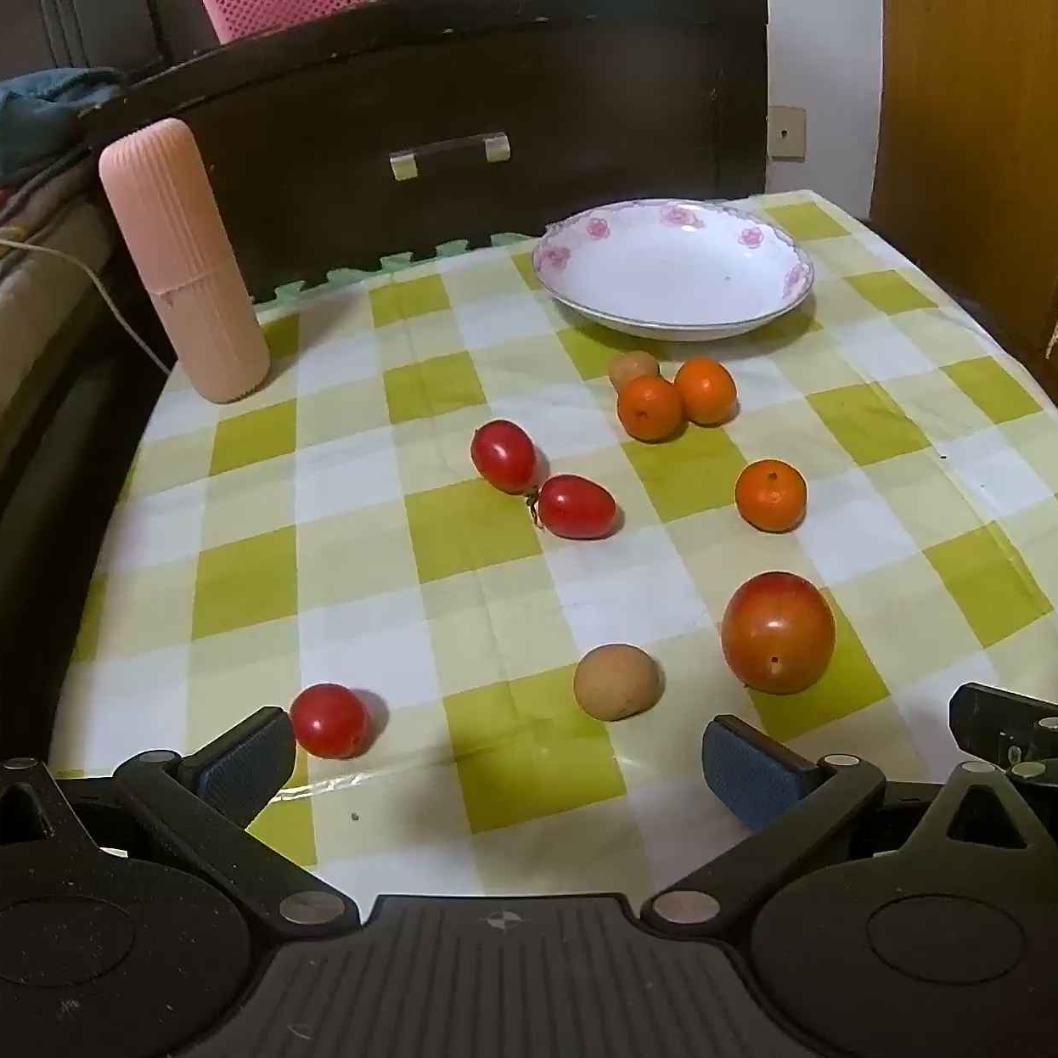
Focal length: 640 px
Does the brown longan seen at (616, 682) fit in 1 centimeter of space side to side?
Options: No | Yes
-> No
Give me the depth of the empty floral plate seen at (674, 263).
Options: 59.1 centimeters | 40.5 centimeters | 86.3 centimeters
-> 40.5 centimeters
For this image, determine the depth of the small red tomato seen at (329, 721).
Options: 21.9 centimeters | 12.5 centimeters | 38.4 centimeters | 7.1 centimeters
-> 21.9 centimeters
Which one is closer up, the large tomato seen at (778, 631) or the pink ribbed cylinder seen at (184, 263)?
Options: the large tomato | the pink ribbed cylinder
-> the large tomato
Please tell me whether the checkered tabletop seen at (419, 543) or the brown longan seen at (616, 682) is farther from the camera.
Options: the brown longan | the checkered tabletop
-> the checkered tabletop
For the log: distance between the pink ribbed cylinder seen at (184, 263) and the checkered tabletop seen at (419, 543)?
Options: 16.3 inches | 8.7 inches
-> 8.7 inches
